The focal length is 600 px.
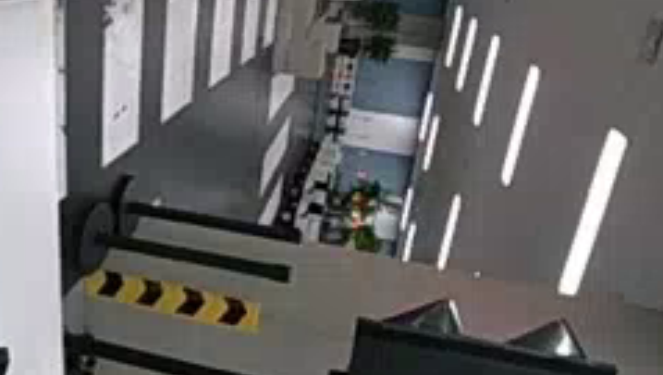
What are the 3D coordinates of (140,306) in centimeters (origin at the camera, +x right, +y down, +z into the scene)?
(-86.7, 54.2, 264.4)

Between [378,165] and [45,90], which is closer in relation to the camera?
[45,90]

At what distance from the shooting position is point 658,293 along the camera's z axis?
3.356 m

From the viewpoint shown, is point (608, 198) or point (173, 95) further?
point (608, 198)

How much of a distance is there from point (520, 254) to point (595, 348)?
3.057 meters

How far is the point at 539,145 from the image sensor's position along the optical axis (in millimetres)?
5759

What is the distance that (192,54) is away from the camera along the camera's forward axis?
141.55 inches

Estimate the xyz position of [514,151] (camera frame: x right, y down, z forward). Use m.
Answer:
(1.833, -0.378, 6.509)

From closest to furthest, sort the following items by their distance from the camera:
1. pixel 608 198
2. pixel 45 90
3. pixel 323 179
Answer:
pixel 45 90 → pixel 608 198 → pixel 323 179

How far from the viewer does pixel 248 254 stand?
3210 millimetres

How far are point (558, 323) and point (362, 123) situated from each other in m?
13.154

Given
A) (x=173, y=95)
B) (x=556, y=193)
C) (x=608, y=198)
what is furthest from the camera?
(x=556, y=193)

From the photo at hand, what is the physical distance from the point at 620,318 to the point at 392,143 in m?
12.142

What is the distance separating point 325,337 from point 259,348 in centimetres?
29.9

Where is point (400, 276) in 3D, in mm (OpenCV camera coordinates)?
(332, 444, 3133)

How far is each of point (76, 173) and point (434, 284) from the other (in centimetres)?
179.7

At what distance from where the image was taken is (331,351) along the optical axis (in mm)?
2615

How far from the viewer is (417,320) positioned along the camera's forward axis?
193.5 cm

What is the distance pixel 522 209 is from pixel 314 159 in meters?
6.728

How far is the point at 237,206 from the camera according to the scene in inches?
237.19

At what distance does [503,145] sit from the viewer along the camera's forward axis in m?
7.138

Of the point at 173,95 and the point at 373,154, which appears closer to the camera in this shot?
the point at 173,95

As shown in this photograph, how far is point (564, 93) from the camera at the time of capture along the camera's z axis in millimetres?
5340
